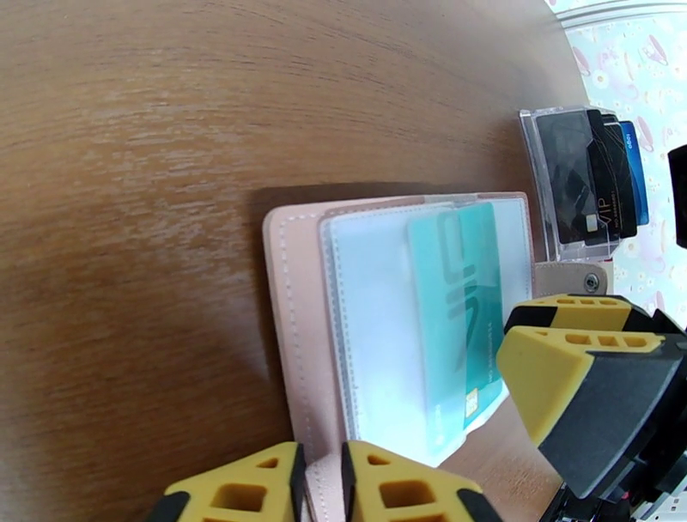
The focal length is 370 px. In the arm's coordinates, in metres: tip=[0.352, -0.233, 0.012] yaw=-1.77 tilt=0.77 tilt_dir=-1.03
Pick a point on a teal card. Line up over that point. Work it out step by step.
Teal card: at (454, 243)
Spot straight below the gripper: (334, 446)
Offset right in the picture ≈ 0.046 m
Offset up in the picture ≈ 0.058 m
Picture right, in the arm's axes = (cos(yaw), sin(yaw)) = (cos(-1.77), sin(-1.77)) = (-0.198, -0.980)
Picture up, in the arm's axes = (-sin(yaw), cos(yaw)) = (0.980, -0.198)
Move = offset right × picture right + offset up × picture up = 0.046 × (-0.198, -0.980) + 0.058 × (0.980, -0.198) = (0.048, -0.057) m
Goal = tip + move = (0.352, -0.233) + (0.048, -0.057) = (0.400, -0.290) m
Length of the move = √(0.048² + (-0.057)²) = 0.075 m
Lined up already (within 0.02 m)? 0.075 ≥ 0.02, so no
